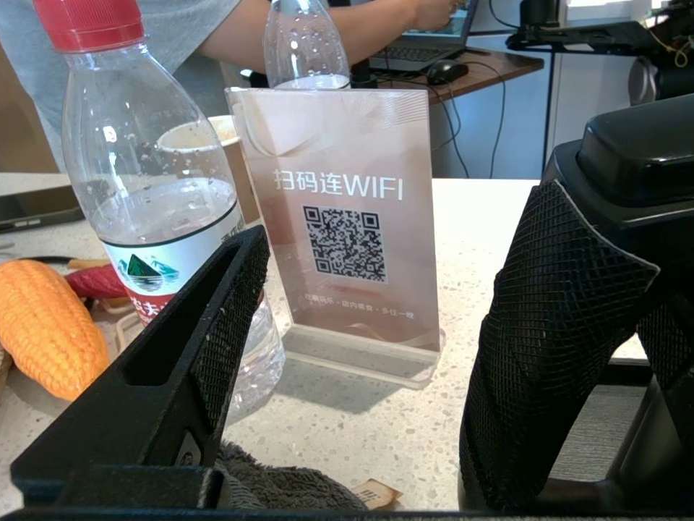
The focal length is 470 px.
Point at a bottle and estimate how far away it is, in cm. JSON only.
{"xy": [146, 165], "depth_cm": 18.7}
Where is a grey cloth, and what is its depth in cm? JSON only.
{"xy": [181, 20], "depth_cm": 59.2}
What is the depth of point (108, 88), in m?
0.18
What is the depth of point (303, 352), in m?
0.30
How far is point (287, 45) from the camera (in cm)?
34.5
